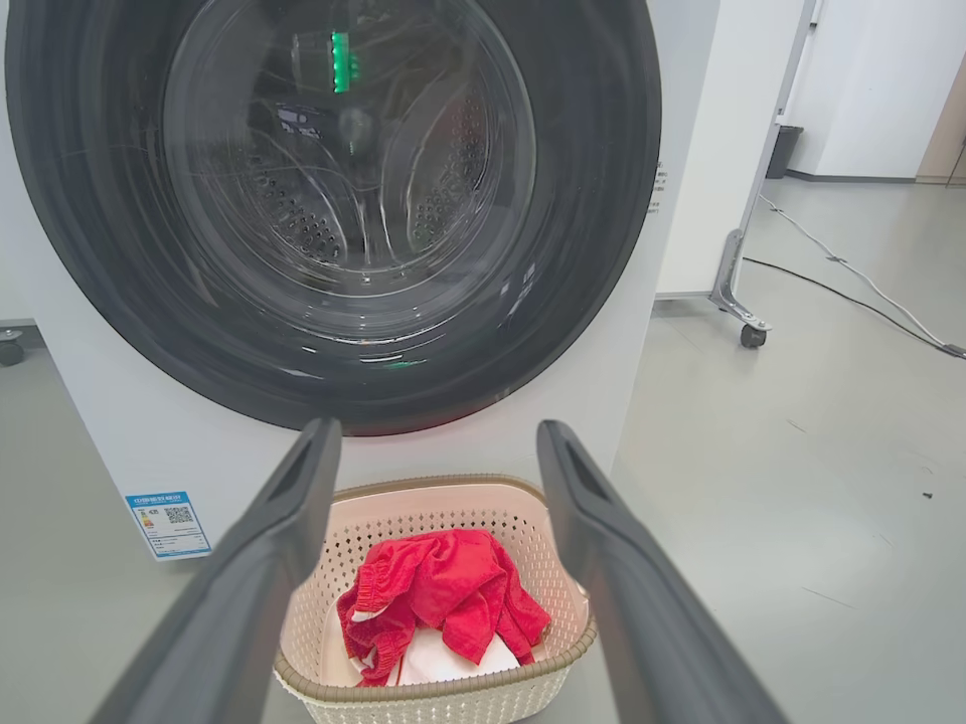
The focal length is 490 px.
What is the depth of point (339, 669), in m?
0.494
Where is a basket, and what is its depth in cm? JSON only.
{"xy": [427, 694], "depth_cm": 36.2}
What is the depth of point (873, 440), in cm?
85.6
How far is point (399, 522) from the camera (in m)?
0.561
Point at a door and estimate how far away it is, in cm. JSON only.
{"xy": [336, 202], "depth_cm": 44.3}
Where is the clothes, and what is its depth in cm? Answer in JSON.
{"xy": [437, 603], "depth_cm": 46.0}
